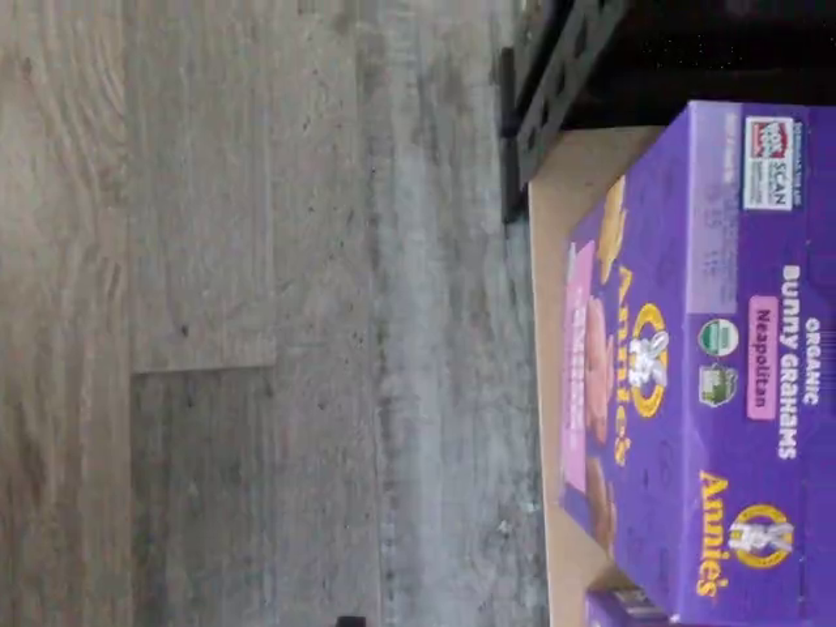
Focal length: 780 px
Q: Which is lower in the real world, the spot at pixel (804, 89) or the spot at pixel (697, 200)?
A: the spot at pixel (804, 89)
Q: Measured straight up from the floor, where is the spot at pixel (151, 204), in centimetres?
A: 0.0 cm
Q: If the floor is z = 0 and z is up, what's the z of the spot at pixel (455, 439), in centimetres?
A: 0.0 cm
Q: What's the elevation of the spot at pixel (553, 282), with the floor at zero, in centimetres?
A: 7.3 cm
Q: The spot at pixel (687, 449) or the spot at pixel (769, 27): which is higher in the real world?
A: the spot at pixel (687, 449)
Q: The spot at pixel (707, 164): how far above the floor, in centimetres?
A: 27.3 cm
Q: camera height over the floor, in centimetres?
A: 47.4 cm
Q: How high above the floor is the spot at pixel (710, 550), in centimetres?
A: 27.1 cm
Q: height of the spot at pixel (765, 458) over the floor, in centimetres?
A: 27.3 cm
